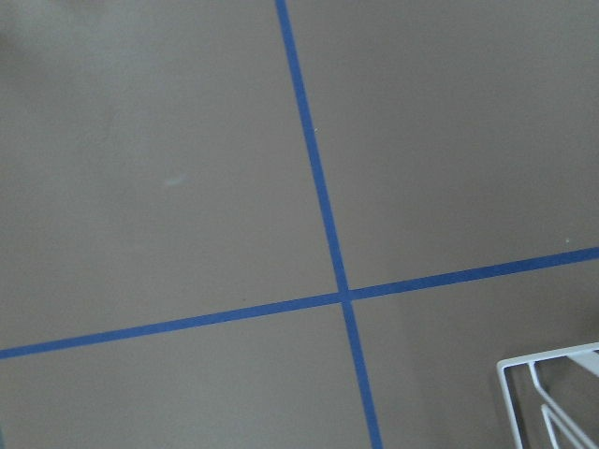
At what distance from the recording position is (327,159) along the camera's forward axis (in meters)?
0.412

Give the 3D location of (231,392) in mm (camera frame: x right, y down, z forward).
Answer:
(-67, 165, 431)

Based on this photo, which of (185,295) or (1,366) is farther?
(1,366)

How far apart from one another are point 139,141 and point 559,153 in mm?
396

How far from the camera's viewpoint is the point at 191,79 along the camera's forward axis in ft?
1.422

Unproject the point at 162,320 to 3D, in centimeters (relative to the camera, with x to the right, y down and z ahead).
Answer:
(-14.0, 9.6, 44.2)

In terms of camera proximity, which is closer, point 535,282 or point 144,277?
point 535,282

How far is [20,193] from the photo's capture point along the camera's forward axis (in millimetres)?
468

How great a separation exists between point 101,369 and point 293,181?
28.2cm

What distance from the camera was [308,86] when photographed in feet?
1.359

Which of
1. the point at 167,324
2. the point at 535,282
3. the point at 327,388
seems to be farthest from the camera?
the point at 167,324

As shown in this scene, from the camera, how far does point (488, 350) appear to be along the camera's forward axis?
1.279 ft

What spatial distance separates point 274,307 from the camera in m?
0.423

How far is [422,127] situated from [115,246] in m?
0.327

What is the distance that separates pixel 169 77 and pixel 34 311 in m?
0.290

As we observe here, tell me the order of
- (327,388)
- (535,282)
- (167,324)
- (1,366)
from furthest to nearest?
(1,366)
(167,324)
(327,388)
(535,282)

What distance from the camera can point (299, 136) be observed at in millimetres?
416

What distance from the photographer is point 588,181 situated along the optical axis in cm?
37.4

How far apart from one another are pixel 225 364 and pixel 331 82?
29.3 centimetres

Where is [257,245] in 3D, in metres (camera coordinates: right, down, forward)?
(-0.041, 0.019, 0.424)

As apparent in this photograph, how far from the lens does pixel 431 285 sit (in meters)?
0.397

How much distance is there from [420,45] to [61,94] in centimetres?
36.8
